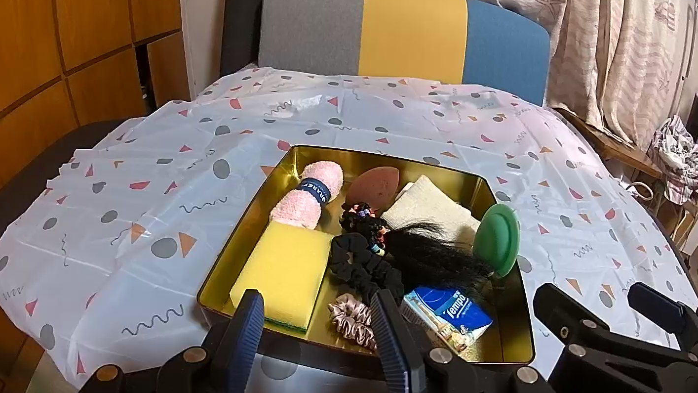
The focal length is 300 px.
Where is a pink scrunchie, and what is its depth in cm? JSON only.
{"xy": [354, 318], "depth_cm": 25.8}
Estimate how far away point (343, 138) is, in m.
0.547
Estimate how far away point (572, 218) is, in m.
0.408
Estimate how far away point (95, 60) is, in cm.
73.7
